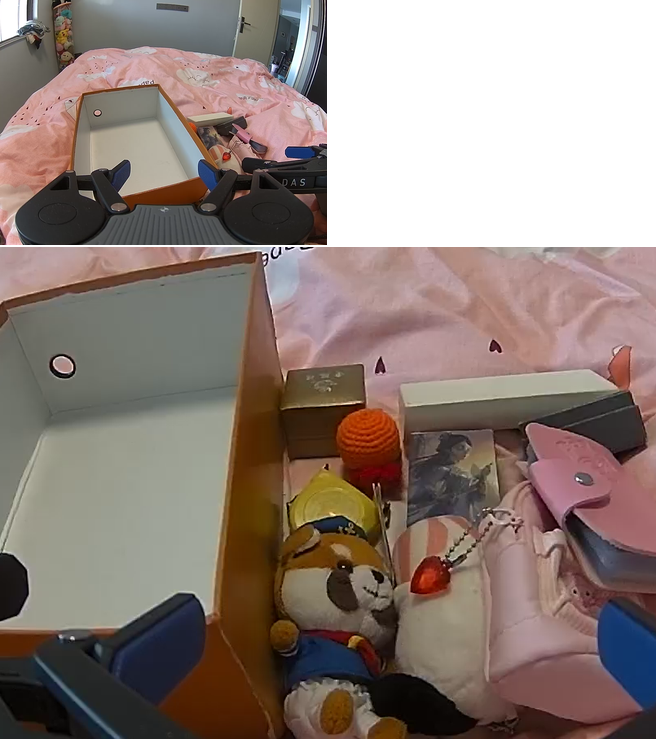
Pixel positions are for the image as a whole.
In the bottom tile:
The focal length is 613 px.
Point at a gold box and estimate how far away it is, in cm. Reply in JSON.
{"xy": [325, 408], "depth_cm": 41.1}
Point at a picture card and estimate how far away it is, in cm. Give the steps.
Pixel: (455, 476)
Edges: (407, 479), (496, 475)
Size in the image = √((496 - 407)² + (479 - 475)²) = 89 px
Actual size ≈ 5.6 cm
Distance = focal length · actual size / size in the image = 613 · 5.6 / 89 = 38.6 cm
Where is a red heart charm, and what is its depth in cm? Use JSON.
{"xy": [431, 576], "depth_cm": 27.8}
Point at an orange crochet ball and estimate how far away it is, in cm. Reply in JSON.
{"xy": [370, 436], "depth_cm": 38.3}
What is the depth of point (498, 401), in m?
0.414
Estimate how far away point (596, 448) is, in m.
0.328
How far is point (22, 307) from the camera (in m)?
0.389
